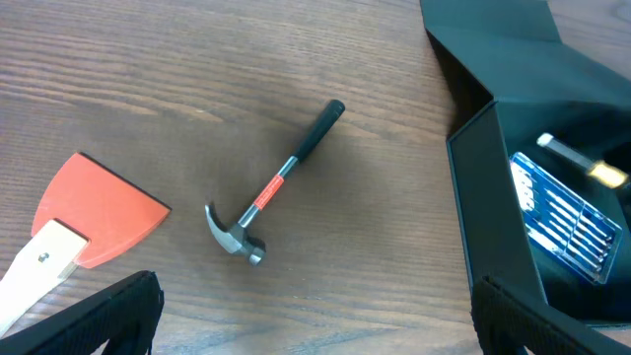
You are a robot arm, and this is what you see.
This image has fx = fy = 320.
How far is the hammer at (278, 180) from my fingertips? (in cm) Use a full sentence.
The straight-line distance between the gripper tips and the hammer at (278, 180) is 20.0 cm.
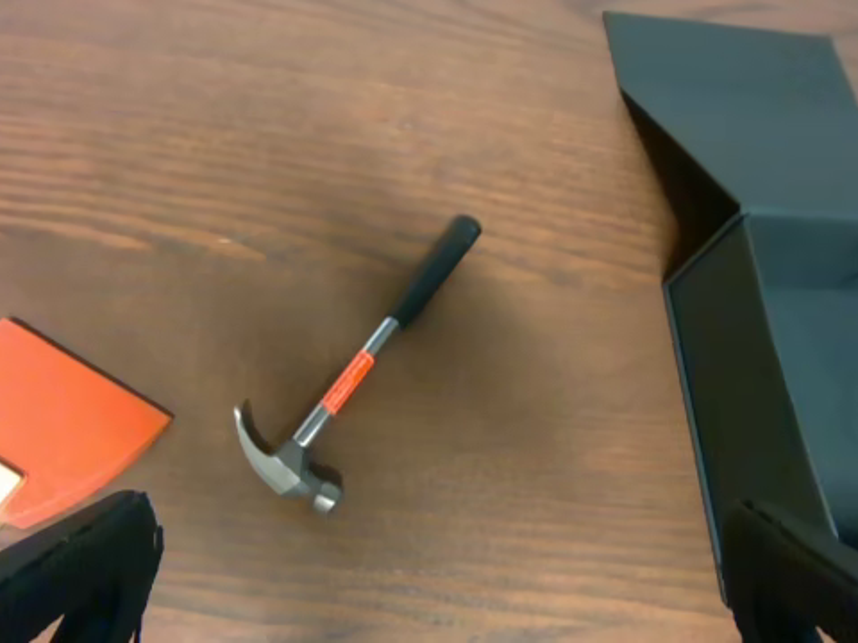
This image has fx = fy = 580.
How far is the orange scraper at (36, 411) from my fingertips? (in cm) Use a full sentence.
The straight-line distance between the gripper tips and the orange scraper at (36, 411) is 25.0 cm.
